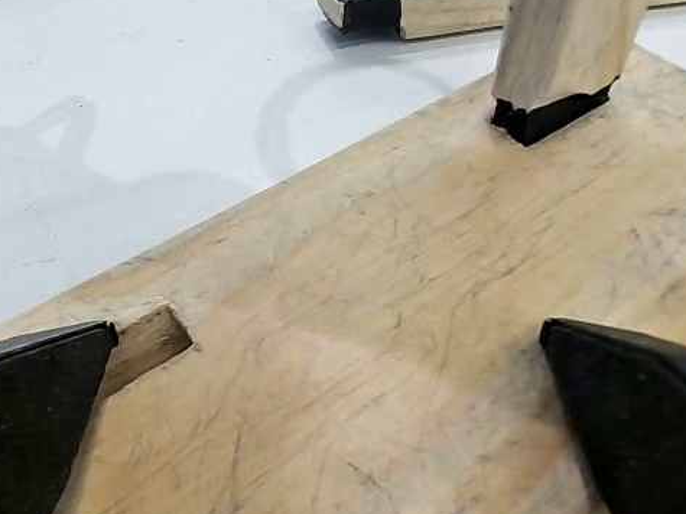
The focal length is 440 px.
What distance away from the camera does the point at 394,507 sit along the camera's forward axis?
0.244 feet

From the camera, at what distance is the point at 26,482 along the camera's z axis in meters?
0.07

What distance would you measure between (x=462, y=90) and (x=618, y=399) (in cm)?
11.4

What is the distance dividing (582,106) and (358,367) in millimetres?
109

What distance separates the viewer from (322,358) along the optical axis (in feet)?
0.30

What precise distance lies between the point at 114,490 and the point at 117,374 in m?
0.03

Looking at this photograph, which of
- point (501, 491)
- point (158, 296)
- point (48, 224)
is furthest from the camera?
point (48, 224)

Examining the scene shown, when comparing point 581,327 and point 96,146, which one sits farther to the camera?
point 96,146

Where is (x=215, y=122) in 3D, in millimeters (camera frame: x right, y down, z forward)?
(-50, -53, 179)

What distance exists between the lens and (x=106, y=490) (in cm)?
7.7

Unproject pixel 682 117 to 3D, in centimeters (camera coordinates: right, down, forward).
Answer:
(10.4, -4.2, 14.2)

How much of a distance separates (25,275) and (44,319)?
0.145 ft

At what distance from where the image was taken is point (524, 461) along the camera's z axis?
0.265 feet

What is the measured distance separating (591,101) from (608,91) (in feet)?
0.04

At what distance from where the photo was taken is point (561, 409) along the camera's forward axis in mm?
87

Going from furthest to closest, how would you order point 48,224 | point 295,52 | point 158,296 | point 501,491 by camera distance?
1. point 295,52
2. point 48,224
3. point 158,296
4. point 501,491

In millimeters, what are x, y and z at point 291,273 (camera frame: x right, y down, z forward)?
(-13, 4, 107)

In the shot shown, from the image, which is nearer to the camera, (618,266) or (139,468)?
(139,468)

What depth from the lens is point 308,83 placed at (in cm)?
19.7

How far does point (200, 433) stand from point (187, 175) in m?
0.10

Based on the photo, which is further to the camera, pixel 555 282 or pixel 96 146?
pixel 96 146

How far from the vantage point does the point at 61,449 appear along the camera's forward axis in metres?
0.07

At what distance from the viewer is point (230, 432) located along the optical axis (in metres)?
0.08
